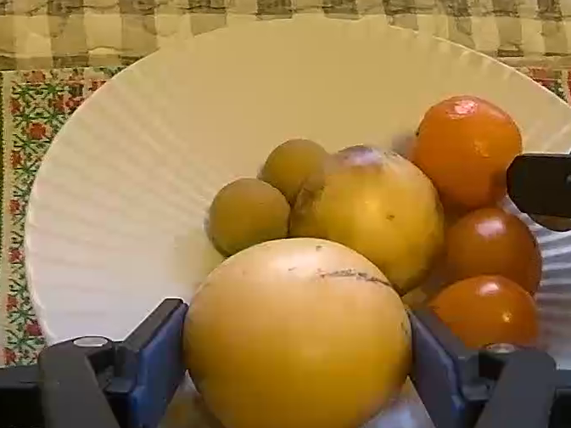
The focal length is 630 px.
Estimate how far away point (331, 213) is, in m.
0.191
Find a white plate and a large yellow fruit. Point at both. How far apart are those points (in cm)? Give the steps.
White plate: pixel (113, 184), depth ≈ 20.4 cm
Large yellow fruit: pixel (297, 341), depth ≈ 12.2 cm
Offset across the image ≈ 6.8 cm
Depth offset = 20.4 - 12.2 = 8.2 cm
Straight-line distance = sqrt(offset across the image^2 + depth offset^2) = sqrt(6.8^2 + 8.2^2) = 10.7 cm
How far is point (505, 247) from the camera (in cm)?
19.1
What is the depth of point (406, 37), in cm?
27.5
